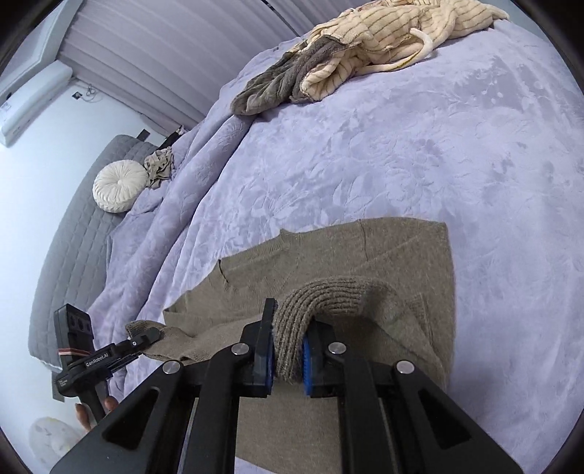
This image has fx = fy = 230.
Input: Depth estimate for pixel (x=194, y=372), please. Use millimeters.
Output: 68
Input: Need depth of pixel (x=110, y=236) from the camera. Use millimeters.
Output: 960
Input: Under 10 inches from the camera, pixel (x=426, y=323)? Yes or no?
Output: Yes
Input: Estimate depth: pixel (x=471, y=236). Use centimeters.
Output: 14.3
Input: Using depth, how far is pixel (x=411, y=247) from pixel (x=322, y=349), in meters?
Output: 0.134
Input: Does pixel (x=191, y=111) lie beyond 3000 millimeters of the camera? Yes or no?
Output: No
